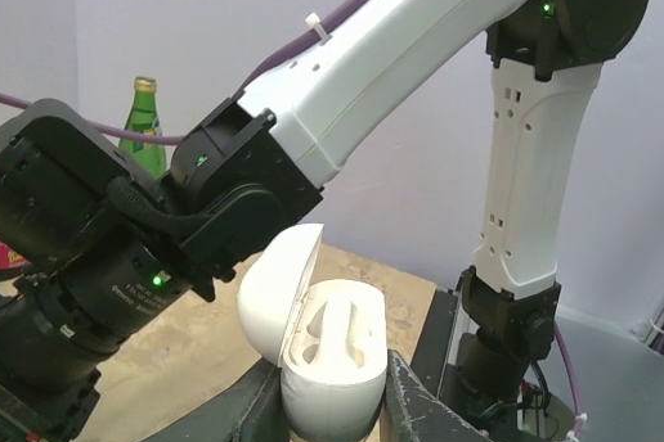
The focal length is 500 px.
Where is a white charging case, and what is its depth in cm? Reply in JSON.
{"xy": [322, 330], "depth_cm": 11.9}
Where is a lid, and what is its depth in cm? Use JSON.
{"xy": [273, 288], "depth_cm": 11.4}
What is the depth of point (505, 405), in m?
0.508
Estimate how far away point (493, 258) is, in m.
0.442
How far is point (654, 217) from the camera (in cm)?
69.4
